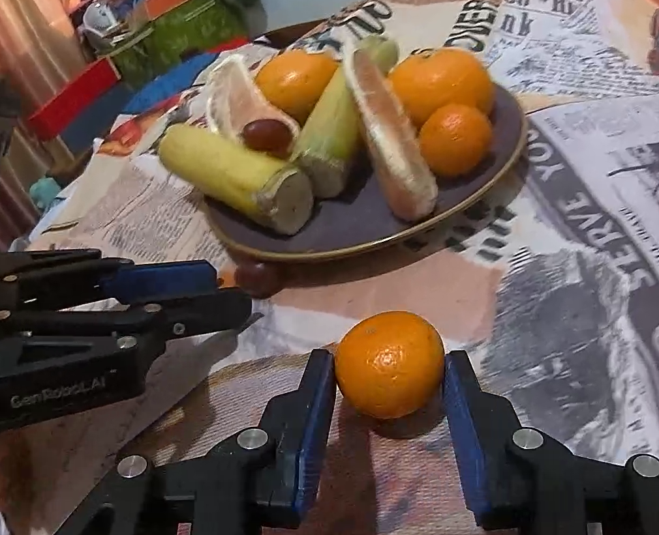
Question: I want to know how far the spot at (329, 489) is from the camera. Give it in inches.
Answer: About 4.7 inches from the camera.

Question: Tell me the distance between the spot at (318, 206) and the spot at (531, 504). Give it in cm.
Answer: Around 18.2 centimeters, point to point.

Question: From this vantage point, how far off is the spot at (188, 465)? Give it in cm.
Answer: Roughly 7.4 centimeters from the viewpoint.

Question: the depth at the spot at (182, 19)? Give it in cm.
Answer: About 128.4 centimeters from the camera.

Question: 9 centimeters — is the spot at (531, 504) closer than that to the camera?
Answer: yes

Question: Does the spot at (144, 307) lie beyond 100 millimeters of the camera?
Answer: yes

